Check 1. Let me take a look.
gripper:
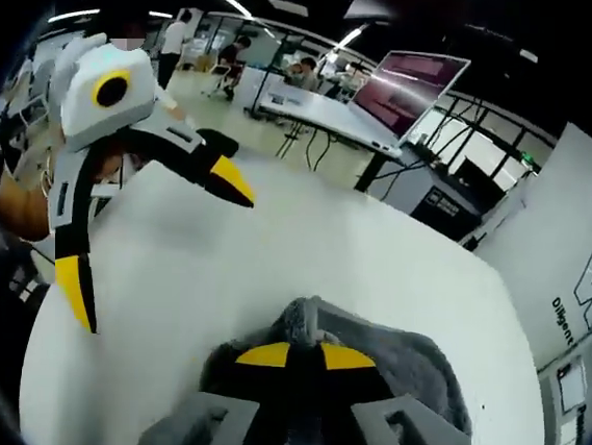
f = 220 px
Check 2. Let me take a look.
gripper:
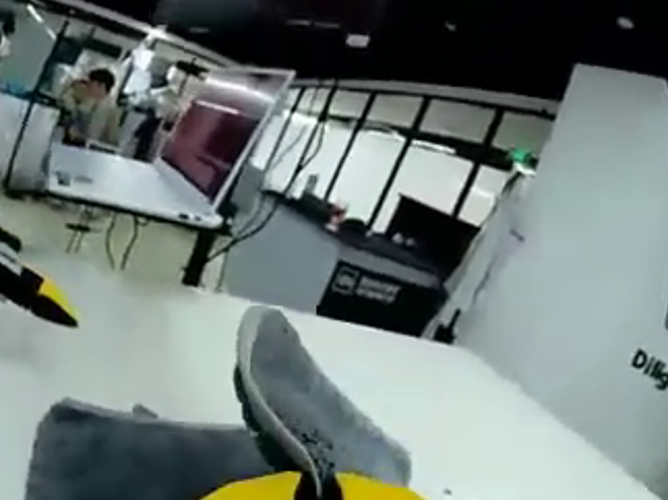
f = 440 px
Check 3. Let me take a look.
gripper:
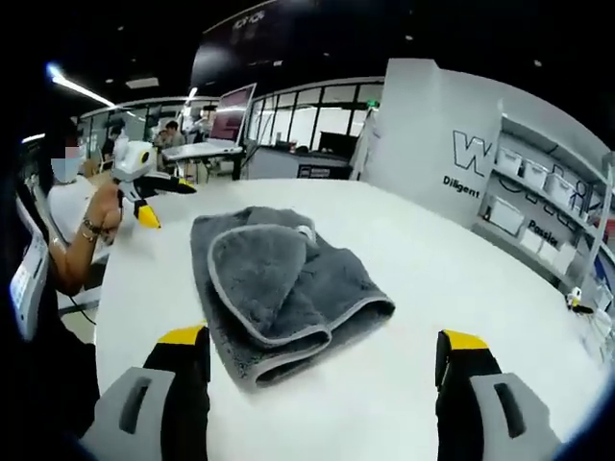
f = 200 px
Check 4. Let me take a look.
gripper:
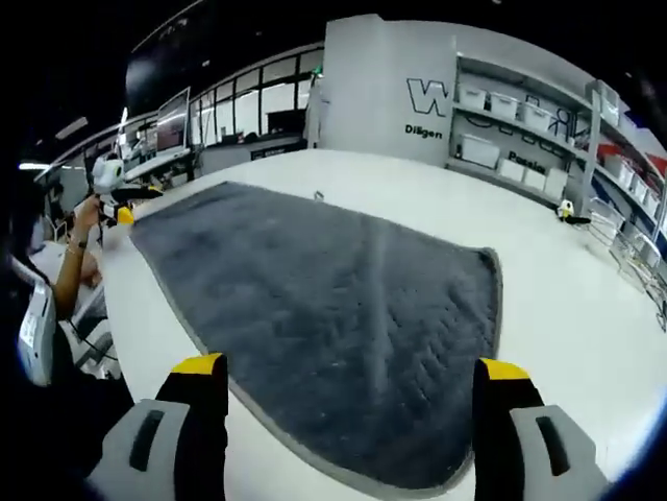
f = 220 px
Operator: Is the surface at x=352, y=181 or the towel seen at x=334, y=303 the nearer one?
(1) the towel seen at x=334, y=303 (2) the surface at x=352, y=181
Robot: 1
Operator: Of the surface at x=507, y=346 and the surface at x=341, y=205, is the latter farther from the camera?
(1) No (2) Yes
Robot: 2
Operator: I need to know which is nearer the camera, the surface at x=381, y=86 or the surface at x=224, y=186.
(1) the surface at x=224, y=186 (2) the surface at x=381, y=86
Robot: 1
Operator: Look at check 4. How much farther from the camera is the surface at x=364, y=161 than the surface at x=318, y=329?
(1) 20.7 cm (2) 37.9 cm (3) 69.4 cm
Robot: 3
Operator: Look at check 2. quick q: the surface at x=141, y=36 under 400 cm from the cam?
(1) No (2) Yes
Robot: 1
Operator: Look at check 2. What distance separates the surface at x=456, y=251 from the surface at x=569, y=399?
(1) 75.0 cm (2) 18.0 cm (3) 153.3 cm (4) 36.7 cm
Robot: 3
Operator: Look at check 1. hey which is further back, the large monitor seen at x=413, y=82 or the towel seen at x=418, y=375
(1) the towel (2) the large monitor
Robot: 2
